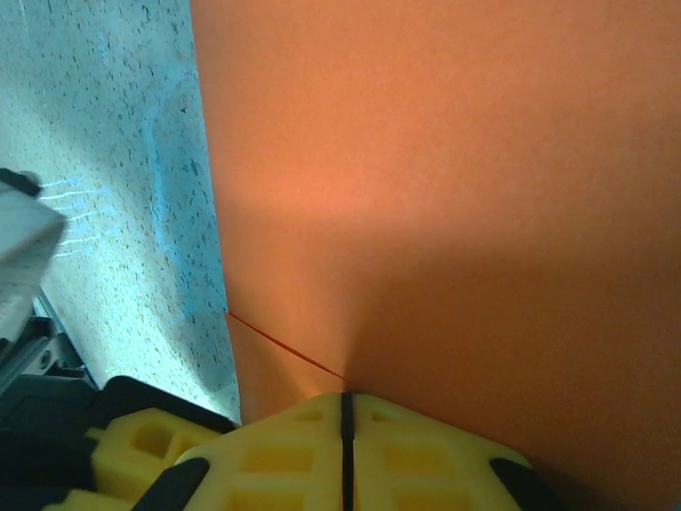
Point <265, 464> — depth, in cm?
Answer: 6.8 cm
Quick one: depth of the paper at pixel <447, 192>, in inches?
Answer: 2.3 in
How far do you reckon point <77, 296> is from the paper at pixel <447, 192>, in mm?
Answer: 360 mm
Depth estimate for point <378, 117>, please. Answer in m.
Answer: 0.064 m
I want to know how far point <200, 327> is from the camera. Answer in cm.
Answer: 15.2 cm
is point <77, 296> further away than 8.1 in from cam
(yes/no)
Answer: Yes
